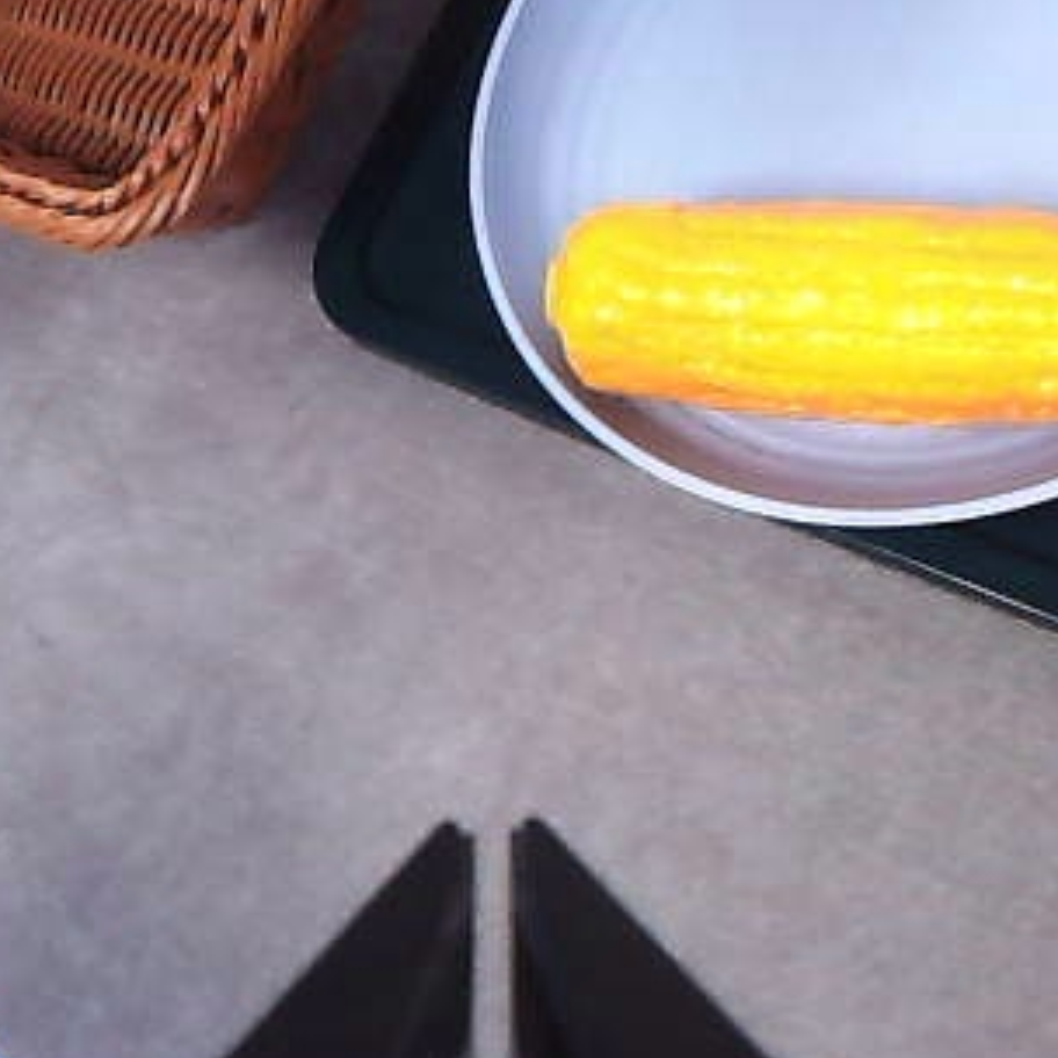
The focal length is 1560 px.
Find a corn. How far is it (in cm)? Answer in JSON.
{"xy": [816, 311], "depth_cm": 30.6}
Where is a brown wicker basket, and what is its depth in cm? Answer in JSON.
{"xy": [74, 33], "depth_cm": 46.7}
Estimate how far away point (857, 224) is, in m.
0.311
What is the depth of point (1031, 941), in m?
0.297
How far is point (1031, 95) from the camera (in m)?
0.346
